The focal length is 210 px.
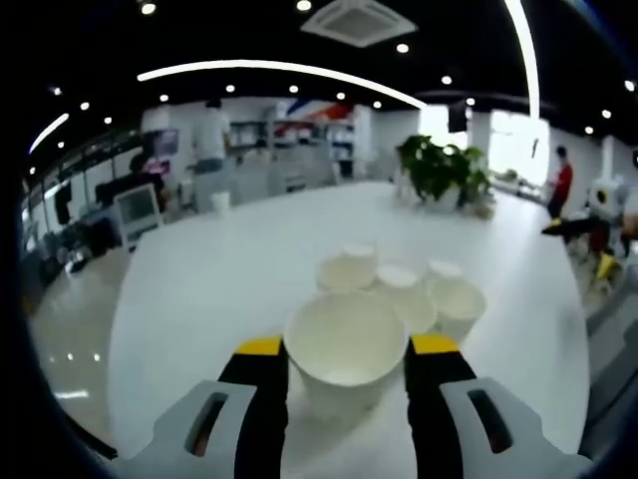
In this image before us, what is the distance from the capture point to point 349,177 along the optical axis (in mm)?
5285

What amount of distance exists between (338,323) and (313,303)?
19mm

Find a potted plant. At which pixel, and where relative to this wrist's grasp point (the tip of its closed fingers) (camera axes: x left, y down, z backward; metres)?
[439,168], offset (-0.356, -0.323, -0.538)

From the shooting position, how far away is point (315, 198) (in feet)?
3.063

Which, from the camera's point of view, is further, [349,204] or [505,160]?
[505,160]

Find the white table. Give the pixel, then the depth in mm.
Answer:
(199, 289), 330 mm

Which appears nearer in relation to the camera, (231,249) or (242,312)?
(242,312)

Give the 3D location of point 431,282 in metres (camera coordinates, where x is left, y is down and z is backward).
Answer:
(-0.109, 0.045, -0.234)

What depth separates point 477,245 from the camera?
49.9 cm

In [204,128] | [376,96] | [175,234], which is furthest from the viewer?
[376,96]

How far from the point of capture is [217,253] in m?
0.458

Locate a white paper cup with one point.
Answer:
(345,349)

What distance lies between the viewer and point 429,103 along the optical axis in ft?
14.250

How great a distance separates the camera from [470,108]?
3.669 meters

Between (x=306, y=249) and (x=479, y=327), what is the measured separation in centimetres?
38.5

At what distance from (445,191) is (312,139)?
3539mm

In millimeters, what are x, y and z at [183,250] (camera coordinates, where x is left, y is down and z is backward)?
(429, 17, -469)

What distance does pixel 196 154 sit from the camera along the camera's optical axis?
66.59 inches

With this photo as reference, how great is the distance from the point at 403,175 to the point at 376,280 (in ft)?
2.324

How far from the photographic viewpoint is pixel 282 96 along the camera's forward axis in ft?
13.377
